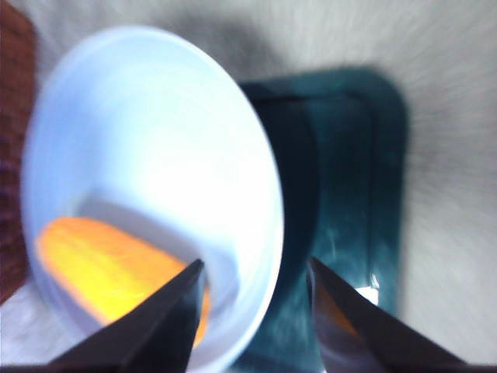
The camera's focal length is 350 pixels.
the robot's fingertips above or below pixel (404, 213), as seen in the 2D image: below
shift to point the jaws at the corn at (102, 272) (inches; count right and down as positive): (-3, 2)
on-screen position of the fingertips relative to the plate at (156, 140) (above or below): below
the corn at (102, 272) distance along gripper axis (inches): 2
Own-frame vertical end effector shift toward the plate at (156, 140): up
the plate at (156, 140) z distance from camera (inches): 9
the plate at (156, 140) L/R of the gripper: left
